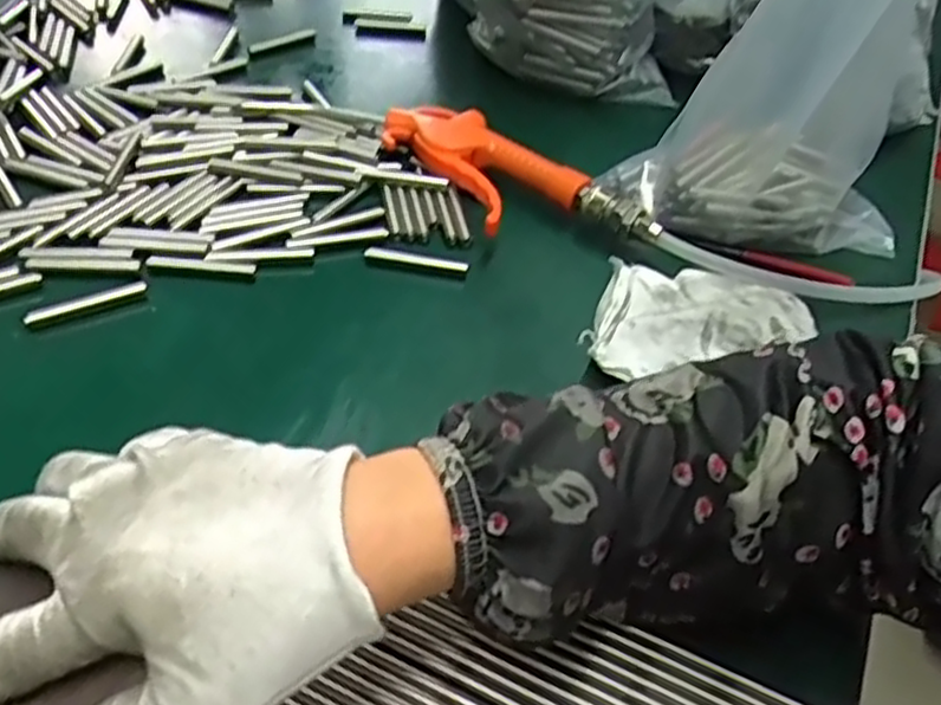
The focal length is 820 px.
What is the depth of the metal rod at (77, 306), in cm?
41.5
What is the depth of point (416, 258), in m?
0.460
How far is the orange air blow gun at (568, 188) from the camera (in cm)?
49.2
